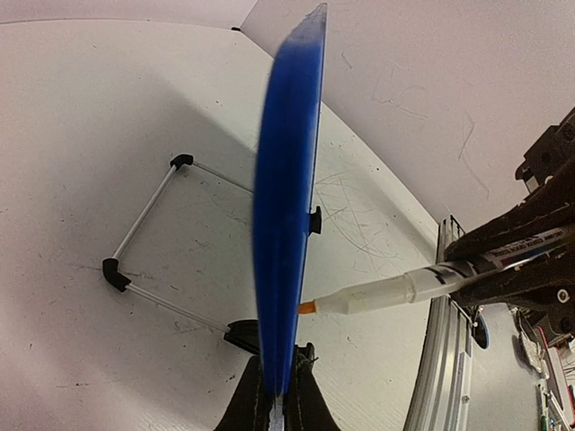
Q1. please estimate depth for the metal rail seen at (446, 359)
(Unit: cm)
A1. 34.1 centimeters.

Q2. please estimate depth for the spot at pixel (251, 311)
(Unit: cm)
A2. 24.6 centimeters.

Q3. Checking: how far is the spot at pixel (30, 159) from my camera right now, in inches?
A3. 7.8 inches.

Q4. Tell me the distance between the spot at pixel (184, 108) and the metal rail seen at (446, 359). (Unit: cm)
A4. 48.5 centimeters.

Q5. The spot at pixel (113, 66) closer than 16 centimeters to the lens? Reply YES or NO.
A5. NO.

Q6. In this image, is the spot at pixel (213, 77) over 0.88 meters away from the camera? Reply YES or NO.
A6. NO.

